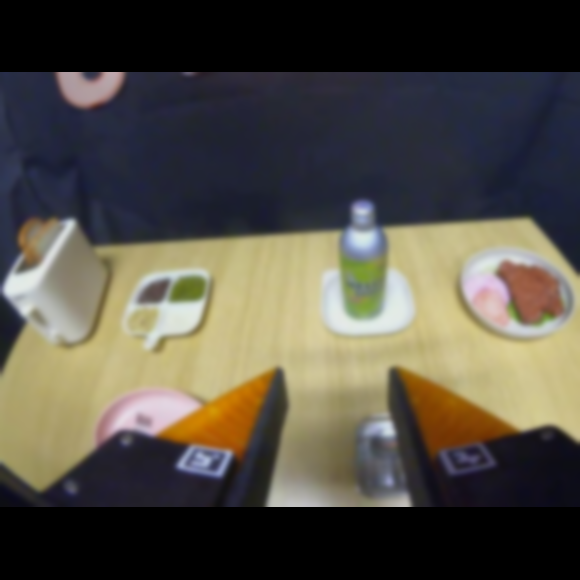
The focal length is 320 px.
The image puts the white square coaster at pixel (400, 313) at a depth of 463 mm.
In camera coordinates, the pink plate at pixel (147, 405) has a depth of 319 mm.
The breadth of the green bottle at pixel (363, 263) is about 60 mm.
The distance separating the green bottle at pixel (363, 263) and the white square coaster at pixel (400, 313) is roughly 143 mm.
